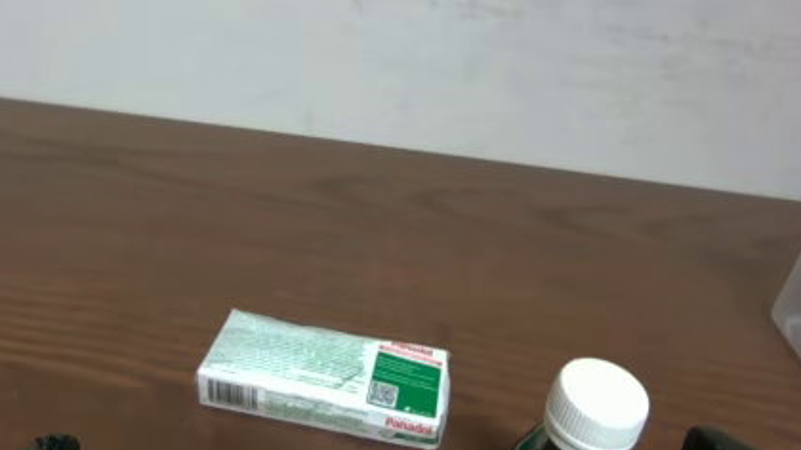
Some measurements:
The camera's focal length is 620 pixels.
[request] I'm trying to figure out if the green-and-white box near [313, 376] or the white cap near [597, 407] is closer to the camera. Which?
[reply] Going with the white cap.
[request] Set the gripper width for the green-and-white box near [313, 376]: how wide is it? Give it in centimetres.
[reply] About 4.9 cm.
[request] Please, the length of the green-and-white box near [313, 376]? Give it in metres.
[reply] About 0.121 m.
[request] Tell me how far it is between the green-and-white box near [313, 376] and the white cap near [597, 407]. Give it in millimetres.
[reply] Estimated: 149 mm.
